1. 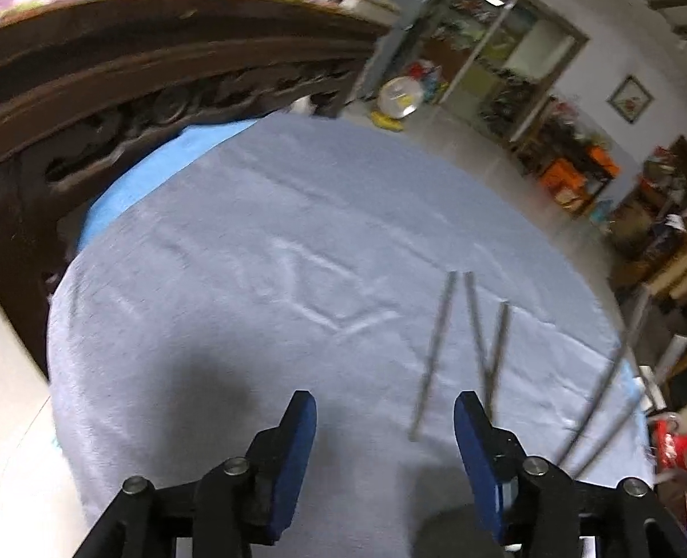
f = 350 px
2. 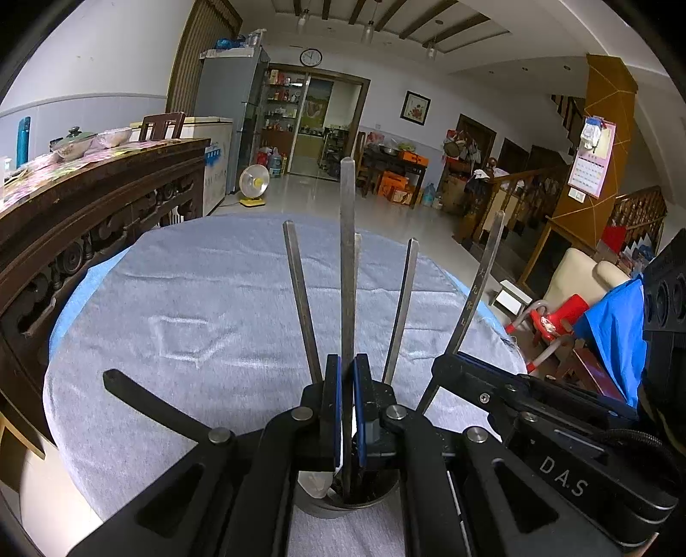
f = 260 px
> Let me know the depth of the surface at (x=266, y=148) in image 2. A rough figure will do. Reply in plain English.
Seen from the camera, the surface at (x=266, y=148) in image 2 lies at a depth of 3.6m.
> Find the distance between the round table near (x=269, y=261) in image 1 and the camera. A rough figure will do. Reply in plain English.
The distance from the camera to the round table near (x=269, y=261) in image 1 is 0.3m.
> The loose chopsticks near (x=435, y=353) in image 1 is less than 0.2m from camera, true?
no
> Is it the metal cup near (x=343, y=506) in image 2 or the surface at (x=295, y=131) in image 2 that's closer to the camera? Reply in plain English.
Comparing how far the metal cup near (x=343, y=506) in image 2 and the surface at (x=295, y=131) in image 2 are from the camera, the nearer is the metal cup near (x=343, y=506) in image 2.
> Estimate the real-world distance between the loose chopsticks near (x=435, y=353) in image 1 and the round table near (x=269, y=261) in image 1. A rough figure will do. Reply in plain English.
A string stretched from the loose chopsticks near (x=435, y=353) in image 1 to the round table near (x=269, y=261) in image 1 would measure 0.2m.
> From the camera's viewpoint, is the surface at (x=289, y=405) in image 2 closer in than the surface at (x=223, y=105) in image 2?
yes
